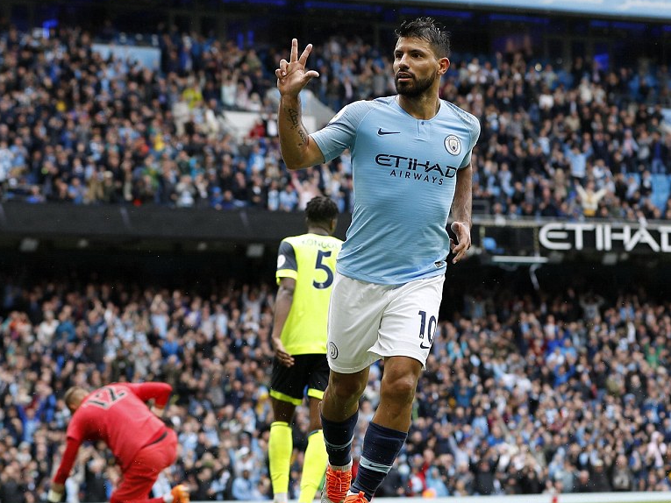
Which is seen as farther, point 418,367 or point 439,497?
point 439,497

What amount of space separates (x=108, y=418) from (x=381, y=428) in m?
5.00

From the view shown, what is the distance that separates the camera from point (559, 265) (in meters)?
30.5

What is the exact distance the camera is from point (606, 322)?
28.7 metres

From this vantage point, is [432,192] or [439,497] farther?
[439,497]

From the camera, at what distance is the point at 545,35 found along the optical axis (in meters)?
36.5

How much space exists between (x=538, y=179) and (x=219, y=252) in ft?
25.5

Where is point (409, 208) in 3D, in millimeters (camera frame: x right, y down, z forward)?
(412, -243, 6763)

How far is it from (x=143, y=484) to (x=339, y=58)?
2218 cm

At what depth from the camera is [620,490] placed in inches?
931

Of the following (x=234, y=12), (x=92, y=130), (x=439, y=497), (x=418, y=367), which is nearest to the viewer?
(x=418, y=367)

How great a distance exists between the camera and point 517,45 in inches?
1422

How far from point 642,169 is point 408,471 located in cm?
1258

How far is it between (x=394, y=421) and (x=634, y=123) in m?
27.6

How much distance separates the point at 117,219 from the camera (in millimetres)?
24569

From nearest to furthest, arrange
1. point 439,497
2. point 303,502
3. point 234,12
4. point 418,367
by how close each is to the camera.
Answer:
1. point 418,367
2. point 303,502
3. point 439,497
4. point 234,12

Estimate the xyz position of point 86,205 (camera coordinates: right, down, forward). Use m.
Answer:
(-4.99, -0.92, 24.25)

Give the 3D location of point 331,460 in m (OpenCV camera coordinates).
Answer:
(-0.03, 1.30, 7.50)

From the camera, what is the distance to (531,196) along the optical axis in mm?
28162

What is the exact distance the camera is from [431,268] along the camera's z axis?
683cm

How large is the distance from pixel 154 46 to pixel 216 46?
1.54 m

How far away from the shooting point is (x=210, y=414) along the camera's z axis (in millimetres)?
21683

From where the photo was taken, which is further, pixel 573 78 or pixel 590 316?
pixel 573 78
